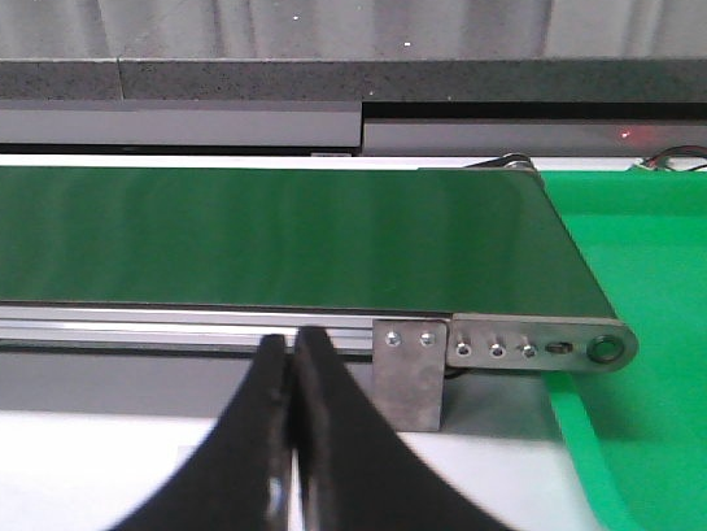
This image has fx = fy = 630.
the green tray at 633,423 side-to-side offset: right: 164 mm
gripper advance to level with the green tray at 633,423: 152 mm
